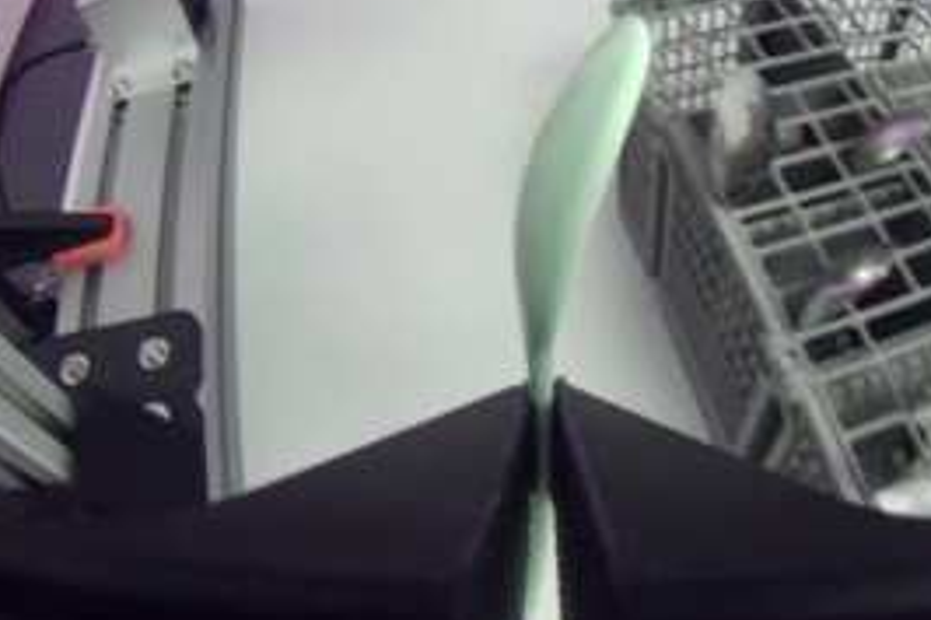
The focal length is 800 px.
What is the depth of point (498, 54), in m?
0.461
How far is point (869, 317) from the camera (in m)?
0.204
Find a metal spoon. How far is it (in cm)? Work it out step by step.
Position in the image: (743, 141)
Edge pixels: (742, 71), (742, 194)
Size in pixels = 194 - 71 = 123 px
Physical size ≈ 3.6 cm
Depth = focal length · physical size / size in pixels = 800 · 3.6 / 123 = 23.4 cm
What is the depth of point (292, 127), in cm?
43.2
